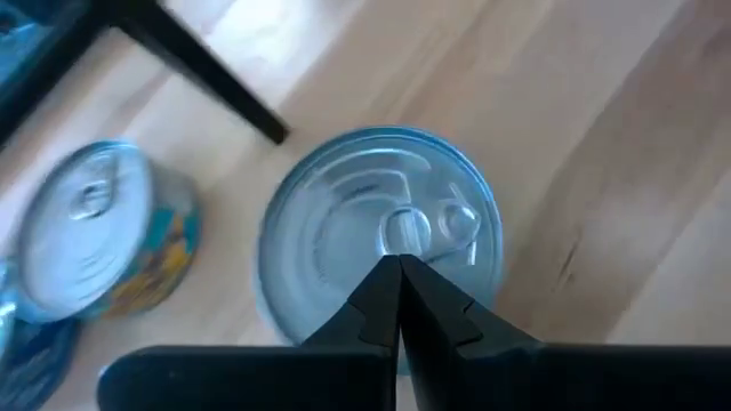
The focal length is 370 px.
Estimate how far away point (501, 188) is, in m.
0.15
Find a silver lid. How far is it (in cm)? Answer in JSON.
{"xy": [87, 216], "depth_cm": 17.3}
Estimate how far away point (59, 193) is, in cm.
18.3
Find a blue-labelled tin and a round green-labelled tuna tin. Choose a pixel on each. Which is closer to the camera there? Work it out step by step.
Blue-labelled tin: at (384, 194), depth ≈ 14.1 cm
Round green-labelled tuna tin: at (110, 226), depth ≈ 16.6 cm
Comparison: 14.1 < 16.6
Answer: blue-labelled tin
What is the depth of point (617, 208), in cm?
13.4
